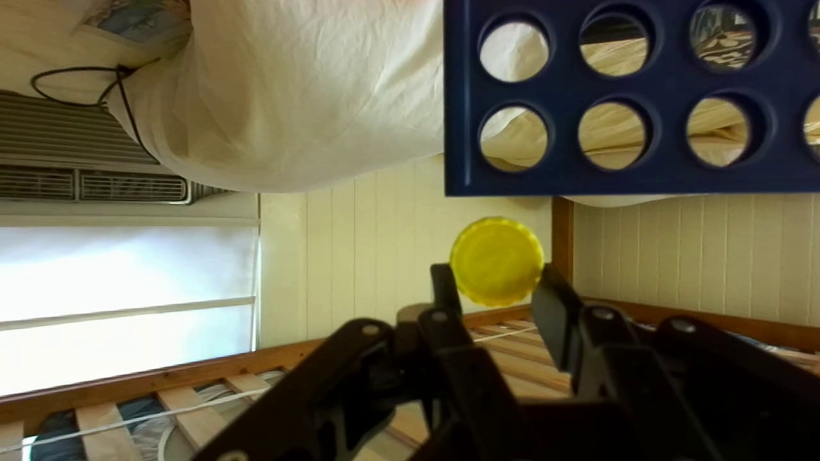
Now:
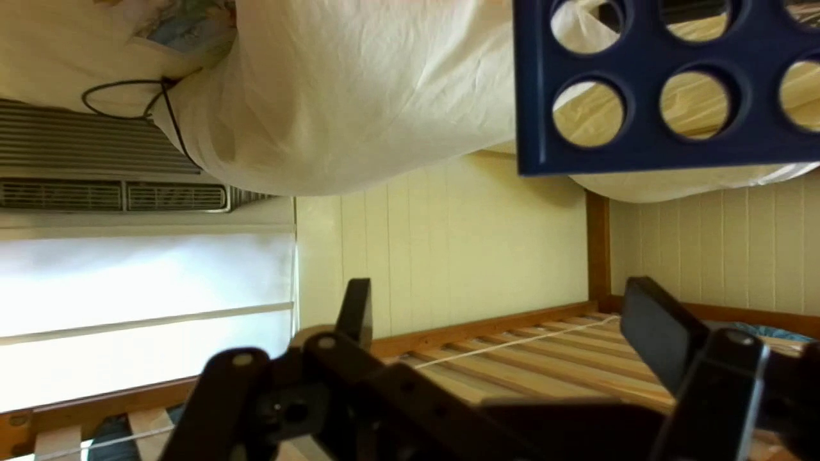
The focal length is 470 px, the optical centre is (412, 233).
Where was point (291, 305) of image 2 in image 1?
[252, 299]
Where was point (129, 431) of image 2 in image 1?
[76, 427]
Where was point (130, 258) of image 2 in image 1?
[82, 250]
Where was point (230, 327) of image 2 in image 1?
[188, 321]
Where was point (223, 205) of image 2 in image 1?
[183, 197]
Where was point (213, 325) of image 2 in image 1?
[170, 319]
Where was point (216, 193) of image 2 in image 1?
[177, 184]
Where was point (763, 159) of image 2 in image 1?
[671, 190]
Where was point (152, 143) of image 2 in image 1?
[108, 130]
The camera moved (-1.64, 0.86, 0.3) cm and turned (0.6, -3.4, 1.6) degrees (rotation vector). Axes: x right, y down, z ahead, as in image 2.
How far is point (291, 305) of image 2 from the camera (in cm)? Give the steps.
Match in image 1: (252, 299)
Lens distortion: small
Corrected for the turn = (252, 299) rotated by (-0.6, 3.4, -1.6) degrees = (284, 307)
Disparity in x = 284 − 291 = -7 px, too small to triangulate
Depth by eye ≈ 122.2 cm
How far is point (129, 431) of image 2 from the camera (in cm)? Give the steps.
Match in image 1: (76, 427)
Lens distortion: small
Corrected for the turn = (76, 427) rotated by (-0.6, 3.4, -1.6) degrees = (120, 434)
Disparity in x = 120 − 129 = -9 px, too small to triangulate
Depth by eye ≈ 87.8 cm
